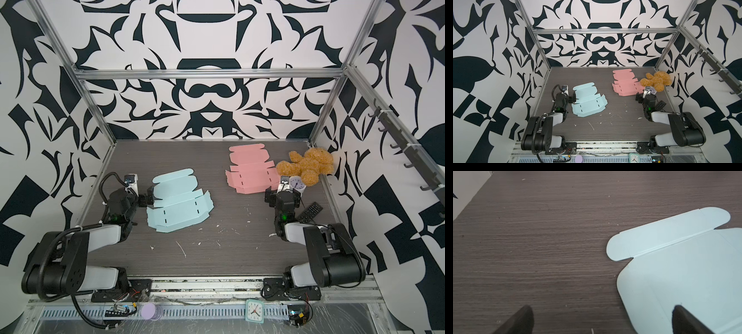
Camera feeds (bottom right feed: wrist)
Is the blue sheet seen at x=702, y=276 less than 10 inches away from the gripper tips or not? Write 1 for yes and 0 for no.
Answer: 1
